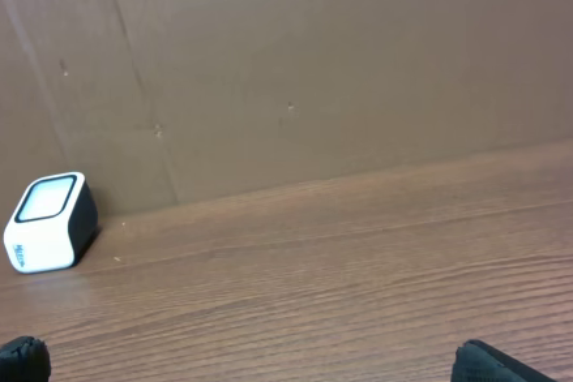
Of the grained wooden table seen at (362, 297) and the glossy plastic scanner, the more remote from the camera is the glossy plastic scanner.
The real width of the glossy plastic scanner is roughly 119 mm.
